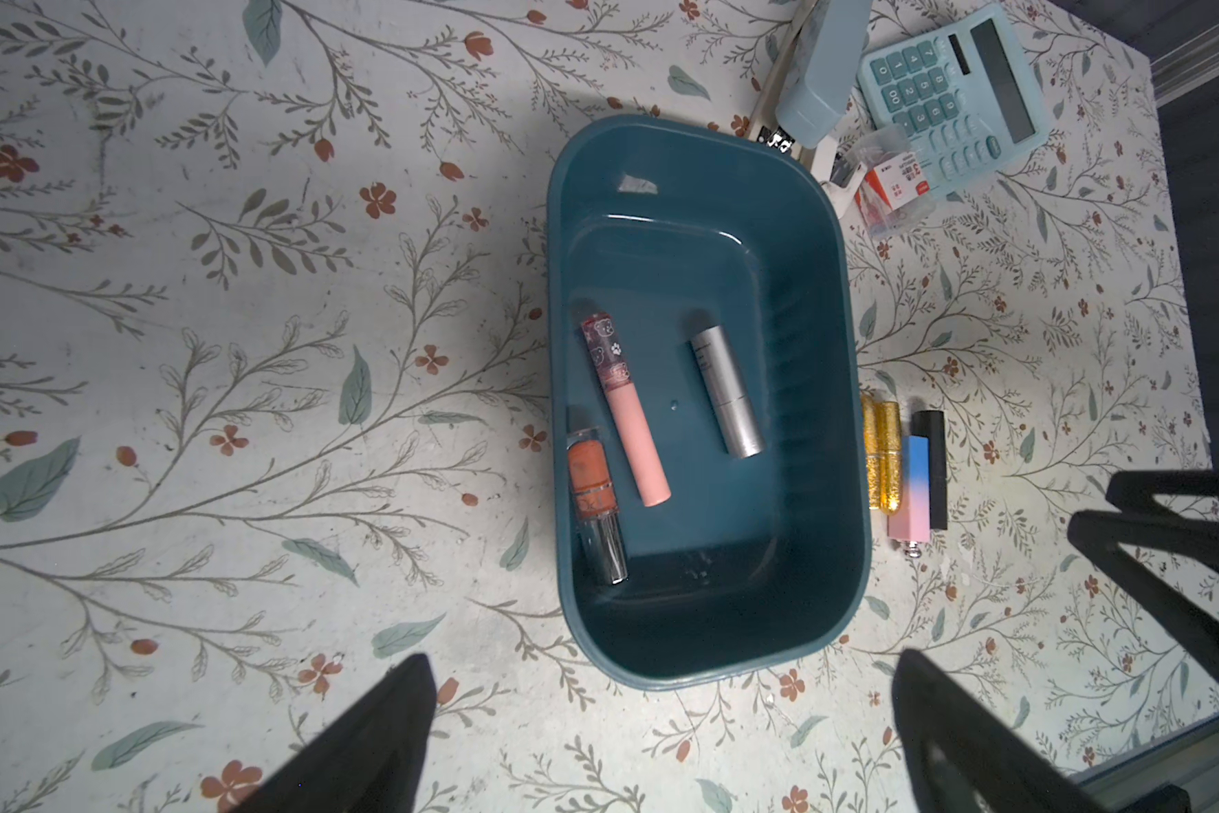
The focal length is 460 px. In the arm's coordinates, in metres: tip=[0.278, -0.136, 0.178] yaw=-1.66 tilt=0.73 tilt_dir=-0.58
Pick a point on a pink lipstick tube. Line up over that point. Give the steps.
Pink lipstick tube: at (598, 328)
Going straight down, the gripper lands at: (565, 587)
Gap right in the image ≈ 0.023 m
Gap up in the image ≈ 0.115 m
Image right, in the arm's axes = (cos(yaw), sin(yaw)) = (cos(-1.66), sin(-1.66)) = (-0.089, -0.996)
Image up, in the arm's axes = (-sin(yaw), cos(yaw)) = (0.996, -0.089)
Move = gap right · image right + gap up · image up = 0.023 · (-0.089, -0.996) + 0.115 · (0.996, -0.089) = (0.112, -0.033) m
New position = tip + move = (0.278, -0.136) + (0.112, -0.033) = (0.390, -0.169) m
Length of the move = √(0.112² + (-0.033)²) = 0.117 m
Lined up before moving (within 0.02 m)? 0.117 ≥ 0.02, so no
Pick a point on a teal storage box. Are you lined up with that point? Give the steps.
Teal storage box: at (694, 228)
Going straight down, the gripper lands at: (565, 587)
Gap right in the image ≈ 0.087 m
Gap up in the image ≈ 0.188 m
Image right, in the arm's axes = (cos(yaw), sin(yaw)) = (cos(-1.66), sin(-1.66)) = (-0.089, -0.996)
Image up, in the arm's axes = (-sin(yaw), cos(yaw)) = (0.996, -0.089)
Move = gap right · image right + gap up · image up = 0.087 · (-0.089, -0.996) + 0.188 · (0.996, -0.089) = (0.180, -0.103) m
New position = tip + move = (0.278, -0.136) + (0.180, -0.103) = (0.458, -0.239) m
Length of the move = √(0.180² + (-0.103)²) = 0.207 m
Lined up (within 0.02 m)? 0.207 ≥ 0.02, so no
